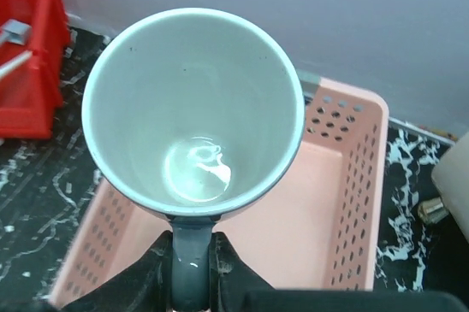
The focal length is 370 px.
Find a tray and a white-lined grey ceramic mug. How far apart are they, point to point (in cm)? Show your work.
Tray: at (315, 215), depth: about 36.8 cm
White-lined grey ceramic mug: at (193, 100), depth: about 14.5 cm
Difference in the image plane: about 12.4 cm
Depth difference = 36.8 - 14.5 = 22.3 cm
Total distance = sqrt(difference in the image plane^2 + depth difference^2) = sqrt(12.4^2 + 22.3^2) = 25.5 cm
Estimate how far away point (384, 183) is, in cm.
39.3
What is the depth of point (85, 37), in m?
0.448
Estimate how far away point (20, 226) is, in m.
0.346
